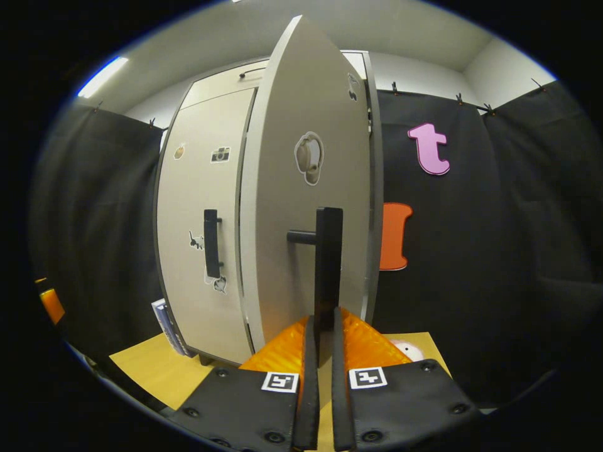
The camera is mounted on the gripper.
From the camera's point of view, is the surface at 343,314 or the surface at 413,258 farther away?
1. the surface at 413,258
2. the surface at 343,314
1

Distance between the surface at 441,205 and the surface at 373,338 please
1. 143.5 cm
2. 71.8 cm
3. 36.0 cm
2

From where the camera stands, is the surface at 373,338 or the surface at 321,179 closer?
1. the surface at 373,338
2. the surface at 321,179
1

